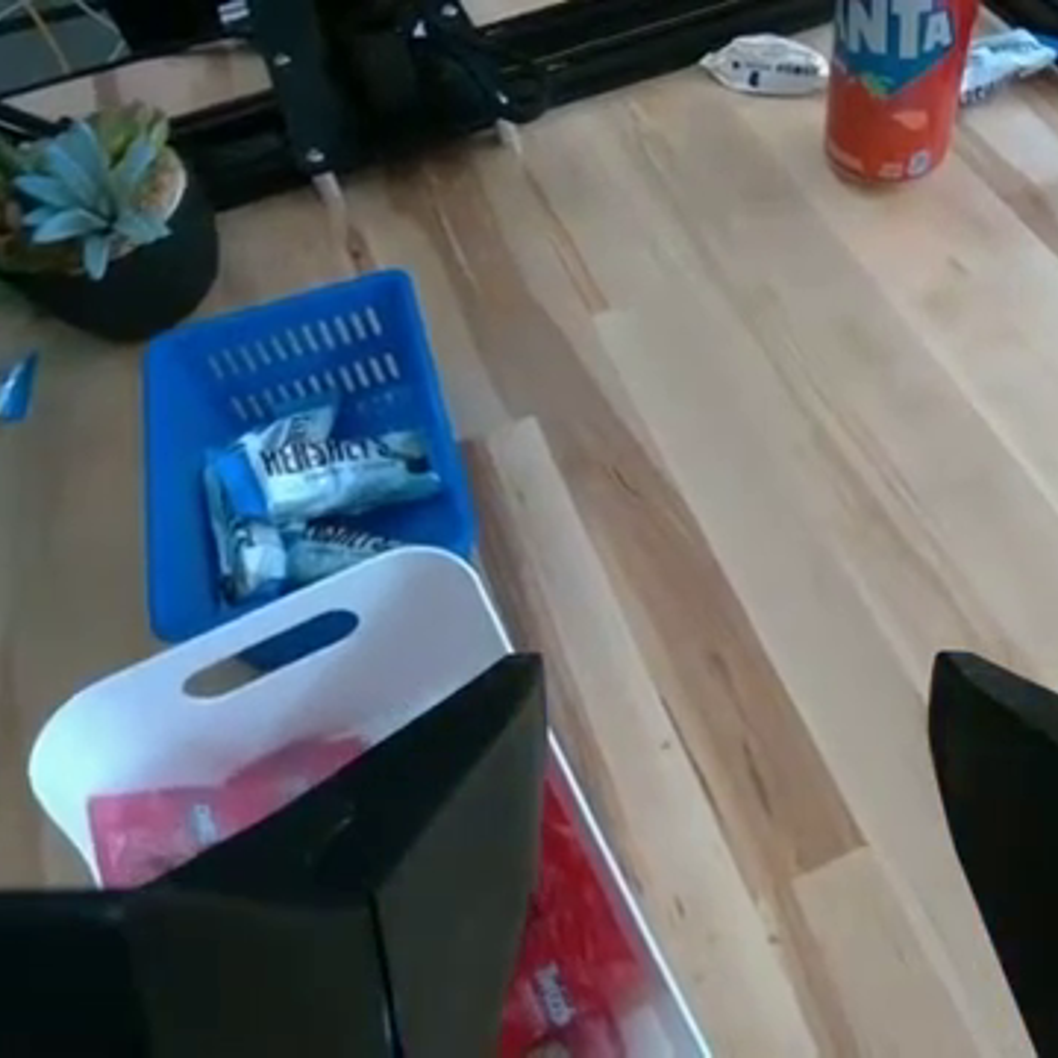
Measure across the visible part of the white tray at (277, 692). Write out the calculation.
True size ≈ 14.0 cm
Edge pixels: (39, 803), (487, 596)
Apparent size = sqrt((487 - 39)^2 + (803 - 596)^2) = 494 px
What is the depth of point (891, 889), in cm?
31.2
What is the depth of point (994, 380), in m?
0.427
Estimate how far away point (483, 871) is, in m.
0.079
